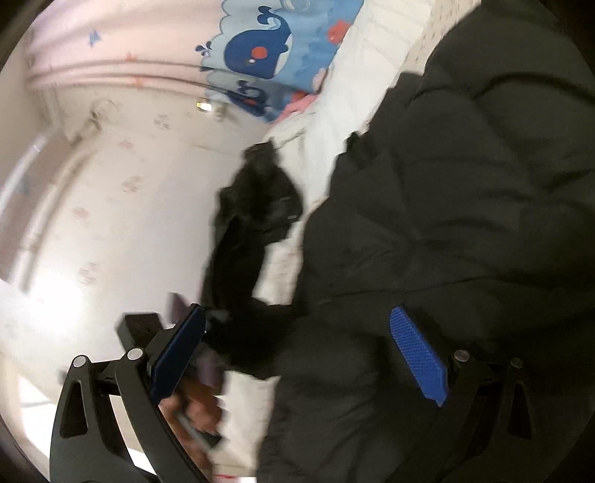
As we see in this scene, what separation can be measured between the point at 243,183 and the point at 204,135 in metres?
0.719

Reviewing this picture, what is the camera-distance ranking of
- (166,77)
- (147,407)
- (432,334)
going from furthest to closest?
(166,77)
(432,334)
(147,407)

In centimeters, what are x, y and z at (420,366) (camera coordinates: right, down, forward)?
(5.1, 5.2, 7.4)

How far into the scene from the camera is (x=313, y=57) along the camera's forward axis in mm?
559

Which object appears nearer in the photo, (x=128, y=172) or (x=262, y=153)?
(x=262, y=153)

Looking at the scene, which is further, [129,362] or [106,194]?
[106,194]

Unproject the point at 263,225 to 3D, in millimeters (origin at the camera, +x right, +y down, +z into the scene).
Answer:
(-96, -48, 660)

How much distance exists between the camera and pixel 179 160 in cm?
113.3

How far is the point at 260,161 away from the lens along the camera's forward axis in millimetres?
698

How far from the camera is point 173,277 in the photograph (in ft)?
3.072

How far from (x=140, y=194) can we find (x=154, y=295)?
0.555 metres

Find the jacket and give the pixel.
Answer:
(465, 186)

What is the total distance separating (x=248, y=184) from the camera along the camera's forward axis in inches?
27.16

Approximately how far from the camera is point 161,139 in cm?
113.2

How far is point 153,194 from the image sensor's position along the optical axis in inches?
40.68

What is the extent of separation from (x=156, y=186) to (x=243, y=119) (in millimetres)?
588

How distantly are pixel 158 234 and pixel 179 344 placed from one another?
3.604 ft

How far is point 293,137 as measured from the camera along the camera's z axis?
2.030 feet
